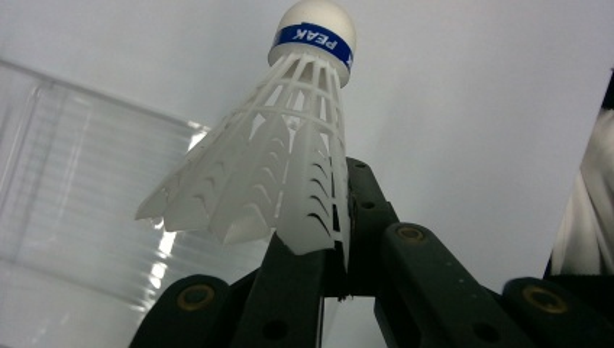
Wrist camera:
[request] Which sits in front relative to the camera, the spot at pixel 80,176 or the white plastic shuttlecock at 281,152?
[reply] the white plastic shuttlecock at 281,152
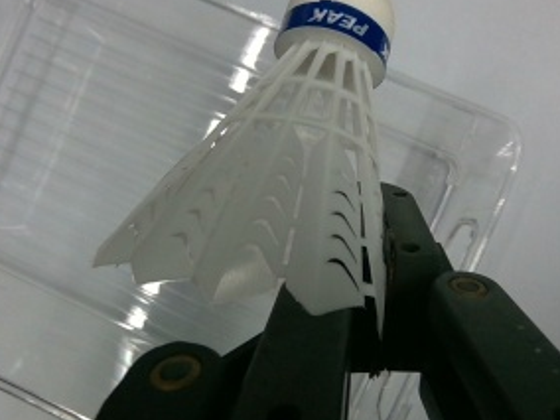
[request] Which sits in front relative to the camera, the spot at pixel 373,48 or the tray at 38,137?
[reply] the spot at pixel 373,48
